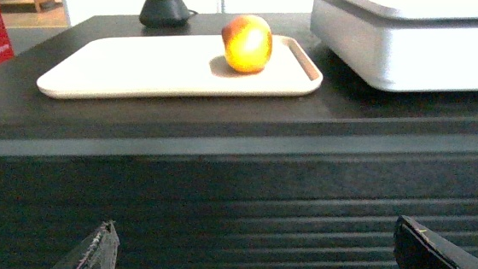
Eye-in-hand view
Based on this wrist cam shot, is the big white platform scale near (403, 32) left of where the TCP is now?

No.

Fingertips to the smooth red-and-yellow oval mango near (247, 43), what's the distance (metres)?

0.33 m.

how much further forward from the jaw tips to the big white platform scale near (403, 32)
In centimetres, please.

23 cm.

